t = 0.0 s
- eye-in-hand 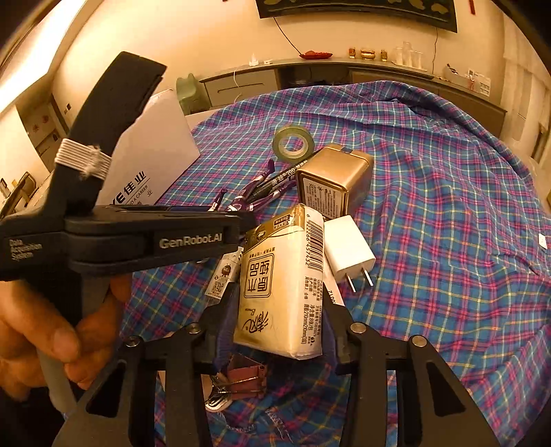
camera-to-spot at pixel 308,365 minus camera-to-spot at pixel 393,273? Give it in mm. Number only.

-35

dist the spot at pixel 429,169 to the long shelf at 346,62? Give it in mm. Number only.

1275

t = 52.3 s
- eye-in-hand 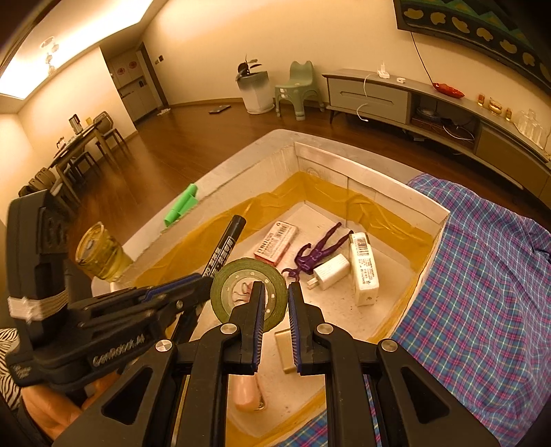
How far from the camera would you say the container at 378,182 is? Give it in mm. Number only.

209

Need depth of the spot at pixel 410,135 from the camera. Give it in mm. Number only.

1232

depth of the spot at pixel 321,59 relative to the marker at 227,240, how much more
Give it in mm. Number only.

1167

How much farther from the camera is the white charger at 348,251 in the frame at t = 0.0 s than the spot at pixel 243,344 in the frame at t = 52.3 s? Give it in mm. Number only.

63

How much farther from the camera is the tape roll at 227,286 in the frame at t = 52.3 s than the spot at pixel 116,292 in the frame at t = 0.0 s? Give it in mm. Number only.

60

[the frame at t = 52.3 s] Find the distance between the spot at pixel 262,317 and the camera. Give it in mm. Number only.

94

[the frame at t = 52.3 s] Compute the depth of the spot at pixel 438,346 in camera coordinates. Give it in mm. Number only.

175

